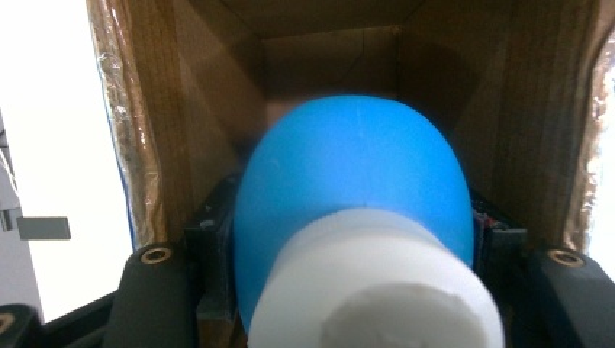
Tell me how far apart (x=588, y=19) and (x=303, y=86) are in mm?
171

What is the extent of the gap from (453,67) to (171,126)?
107 mm

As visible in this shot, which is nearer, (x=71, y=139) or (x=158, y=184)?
(x=158, y=184)

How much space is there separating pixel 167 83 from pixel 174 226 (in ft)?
0.13

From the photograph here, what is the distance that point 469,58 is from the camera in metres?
0.11

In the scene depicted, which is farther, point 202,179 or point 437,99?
point 437,99

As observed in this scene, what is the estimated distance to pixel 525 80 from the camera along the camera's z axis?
8.2 centimetres

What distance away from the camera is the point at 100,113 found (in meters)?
0.25

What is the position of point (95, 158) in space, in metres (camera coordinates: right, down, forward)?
(-0.179, -0.013, 0.262)

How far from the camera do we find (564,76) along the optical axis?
0.07 m

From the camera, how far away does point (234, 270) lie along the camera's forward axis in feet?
0.24

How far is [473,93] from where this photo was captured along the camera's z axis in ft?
0.36

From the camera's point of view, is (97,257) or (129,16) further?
(97,257)

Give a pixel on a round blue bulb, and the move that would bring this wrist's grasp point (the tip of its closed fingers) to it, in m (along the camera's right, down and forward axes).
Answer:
[348,189], offset (-0.001, -0.004, -0.047)

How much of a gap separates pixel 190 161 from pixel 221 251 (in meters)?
0.03

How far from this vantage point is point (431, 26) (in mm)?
149

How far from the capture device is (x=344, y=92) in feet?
0.72

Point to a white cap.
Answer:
(348, 210)

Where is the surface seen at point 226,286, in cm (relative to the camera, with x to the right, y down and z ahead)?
(-1.8, 2.5, 7.0)
